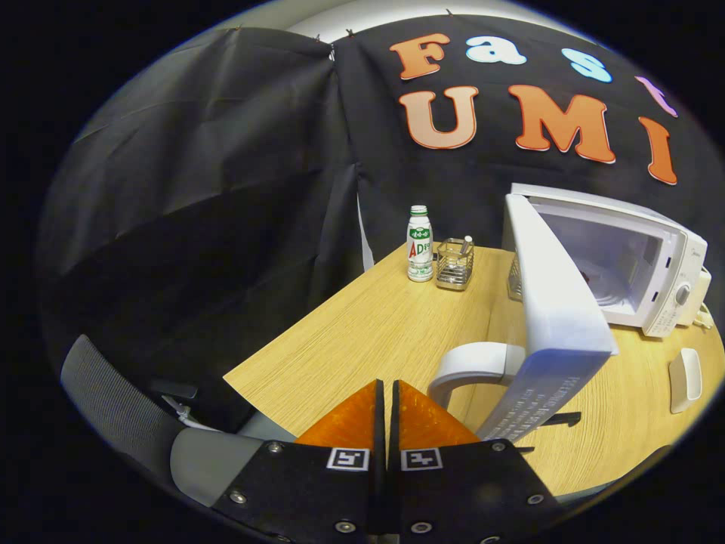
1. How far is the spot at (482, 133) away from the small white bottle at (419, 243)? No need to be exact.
54 centimeters
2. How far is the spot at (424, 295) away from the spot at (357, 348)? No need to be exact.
21 centimeters
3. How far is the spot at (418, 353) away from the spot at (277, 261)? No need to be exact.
63 centimeters
